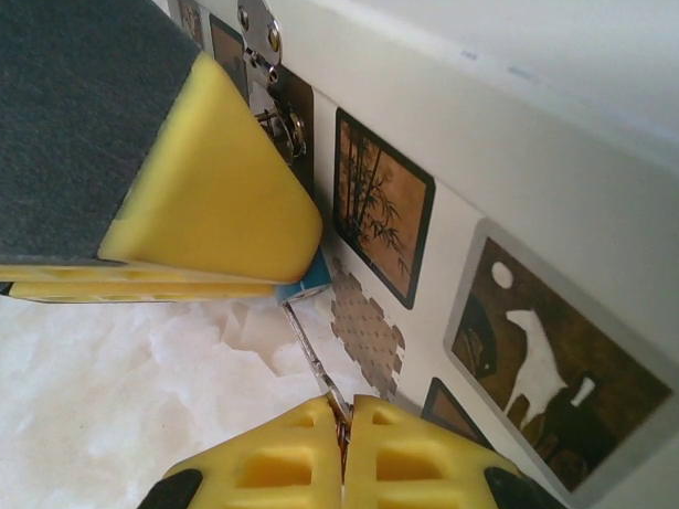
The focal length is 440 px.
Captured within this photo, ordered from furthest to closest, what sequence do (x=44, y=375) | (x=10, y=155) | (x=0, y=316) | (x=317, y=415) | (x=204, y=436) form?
(x=0, y=316) → (x=44, y=375) → (x=204, y=436) → (x=317, y=415) → (x=10, y=155)

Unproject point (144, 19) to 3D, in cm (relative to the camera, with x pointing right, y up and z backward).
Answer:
(-2.9, 3.4, -6.3)

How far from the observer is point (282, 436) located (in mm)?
73

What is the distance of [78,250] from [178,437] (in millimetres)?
136

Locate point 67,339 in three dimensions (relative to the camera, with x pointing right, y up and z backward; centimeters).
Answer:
(-13.5, -4.2, -21.3)

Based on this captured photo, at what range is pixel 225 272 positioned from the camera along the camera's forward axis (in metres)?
0.071

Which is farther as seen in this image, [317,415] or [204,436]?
[204,436]

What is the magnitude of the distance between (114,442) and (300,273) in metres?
0.139

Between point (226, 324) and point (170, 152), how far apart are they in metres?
0.146

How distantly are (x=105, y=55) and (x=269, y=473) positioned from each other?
0.069 metres

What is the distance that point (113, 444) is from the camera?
0.172 metres

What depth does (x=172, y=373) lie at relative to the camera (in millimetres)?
187

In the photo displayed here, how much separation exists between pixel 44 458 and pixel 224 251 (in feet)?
0.555

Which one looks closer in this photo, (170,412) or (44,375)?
(170,412)

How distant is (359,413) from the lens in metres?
0.082

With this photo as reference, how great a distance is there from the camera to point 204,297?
108mm

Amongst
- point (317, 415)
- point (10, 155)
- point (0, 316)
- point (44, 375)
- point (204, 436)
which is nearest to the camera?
point (10, 155)

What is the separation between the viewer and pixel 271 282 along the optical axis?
83mm

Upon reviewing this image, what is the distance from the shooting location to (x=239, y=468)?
66mm

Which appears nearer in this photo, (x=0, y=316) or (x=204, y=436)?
(x=204, y=436)

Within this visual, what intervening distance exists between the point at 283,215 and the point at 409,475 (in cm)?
5.0

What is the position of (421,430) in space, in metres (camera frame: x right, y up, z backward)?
(0.014, -0.031, -0.075)

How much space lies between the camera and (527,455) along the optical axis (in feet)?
0.208
